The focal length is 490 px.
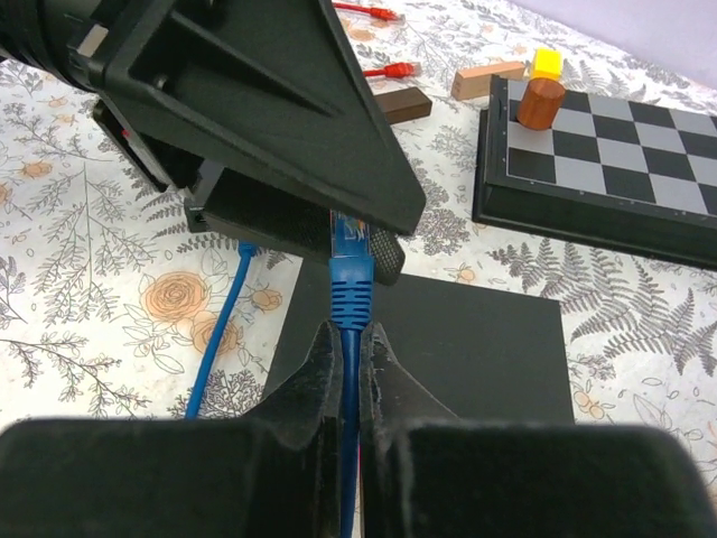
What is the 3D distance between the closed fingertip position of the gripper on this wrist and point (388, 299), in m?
0.136

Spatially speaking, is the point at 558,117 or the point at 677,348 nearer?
the point at 677,348

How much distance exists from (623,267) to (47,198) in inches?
16.63

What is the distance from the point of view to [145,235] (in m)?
0.334

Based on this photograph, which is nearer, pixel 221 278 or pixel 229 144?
pixel 229 144

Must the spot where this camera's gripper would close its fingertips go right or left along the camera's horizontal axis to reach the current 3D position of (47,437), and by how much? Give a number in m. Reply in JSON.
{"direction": "left", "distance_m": 0.019}

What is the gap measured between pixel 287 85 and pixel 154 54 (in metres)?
0.033

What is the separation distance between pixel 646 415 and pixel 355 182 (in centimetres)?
25.0

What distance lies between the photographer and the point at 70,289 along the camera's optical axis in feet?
0.986

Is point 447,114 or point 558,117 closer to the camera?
point 558,117

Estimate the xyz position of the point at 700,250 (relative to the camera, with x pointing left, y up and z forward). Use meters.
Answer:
(-0.248, 0.013, 0.350)

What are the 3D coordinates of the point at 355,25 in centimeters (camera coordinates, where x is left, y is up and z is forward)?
(0.3, 28.5, 56.7)

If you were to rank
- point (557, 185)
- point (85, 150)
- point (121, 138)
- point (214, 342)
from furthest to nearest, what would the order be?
1. point (85, 150)
2. point (557, 185)
3. point (214, 342)
4. point (121, 138)

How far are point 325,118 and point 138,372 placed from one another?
207 millimetres

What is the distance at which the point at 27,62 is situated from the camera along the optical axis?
173mm

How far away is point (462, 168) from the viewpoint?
41.0 centimetres

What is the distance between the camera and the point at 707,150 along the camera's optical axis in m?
0.390

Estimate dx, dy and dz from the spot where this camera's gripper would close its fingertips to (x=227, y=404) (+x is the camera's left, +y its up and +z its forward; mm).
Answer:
(69, -53, 113)

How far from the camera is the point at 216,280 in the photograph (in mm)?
314

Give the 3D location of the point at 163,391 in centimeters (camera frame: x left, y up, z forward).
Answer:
(10.7, -6.7, 26.3)

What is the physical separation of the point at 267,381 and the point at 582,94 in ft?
1.210

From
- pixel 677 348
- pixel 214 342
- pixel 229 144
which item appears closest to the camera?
pixel 229 144

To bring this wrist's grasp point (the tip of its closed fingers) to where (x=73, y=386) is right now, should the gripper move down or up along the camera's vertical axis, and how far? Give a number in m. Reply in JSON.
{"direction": "down", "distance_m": 0.044}

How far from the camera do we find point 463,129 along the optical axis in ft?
1.470

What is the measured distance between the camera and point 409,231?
12.4cm

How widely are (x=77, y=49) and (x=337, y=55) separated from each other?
0.065 meters

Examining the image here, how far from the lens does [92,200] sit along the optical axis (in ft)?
1.155
